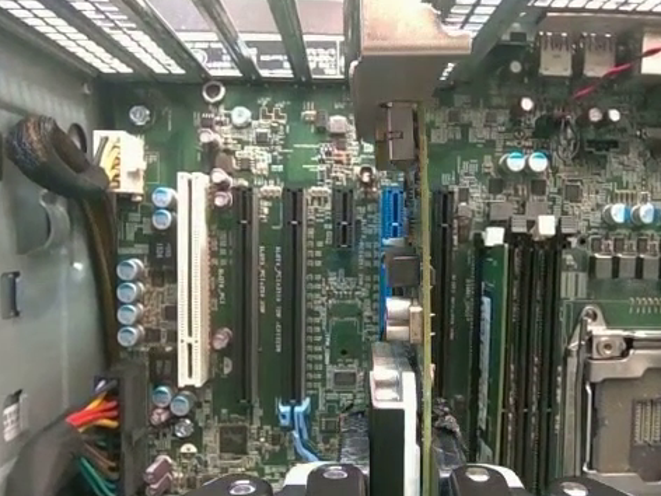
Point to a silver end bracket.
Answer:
[405,51]

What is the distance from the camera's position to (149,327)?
0.774 feet

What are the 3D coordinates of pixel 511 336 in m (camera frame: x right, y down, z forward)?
(0.078, 0.038, 0.232)

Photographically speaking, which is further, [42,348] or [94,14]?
[42,348]

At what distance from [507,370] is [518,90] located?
0.390 ft

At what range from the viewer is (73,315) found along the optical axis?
216 mm

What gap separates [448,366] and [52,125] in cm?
17.3

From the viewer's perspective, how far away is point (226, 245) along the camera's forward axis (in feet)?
0.771

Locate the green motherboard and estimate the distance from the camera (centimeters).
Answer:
[301, 280], 23.3 centimeters

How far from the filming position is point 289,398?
232 mm

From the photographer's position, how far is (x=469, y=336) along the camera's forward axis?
232mm

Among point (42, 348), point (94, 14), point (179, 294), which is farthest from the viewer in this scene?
point (179, 294)

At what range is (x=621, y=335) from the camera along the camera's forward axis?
0.227 metres

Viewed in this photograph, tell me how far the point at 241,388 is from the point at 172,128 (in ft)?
0.368

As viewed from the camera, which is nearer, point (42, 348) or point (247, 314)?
point (42, 348)

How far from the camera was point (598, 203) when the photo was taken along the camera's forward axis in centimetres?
23.0

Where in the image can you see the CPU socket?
[650, 409]

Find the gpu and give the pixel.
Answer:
[402, 336]

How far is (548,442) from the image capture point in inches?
9.11

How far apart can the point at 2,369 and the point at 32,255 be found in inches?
1.52

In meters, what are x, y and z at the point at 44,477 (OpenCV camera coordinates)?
(-0.088, 0.071, 0.174)
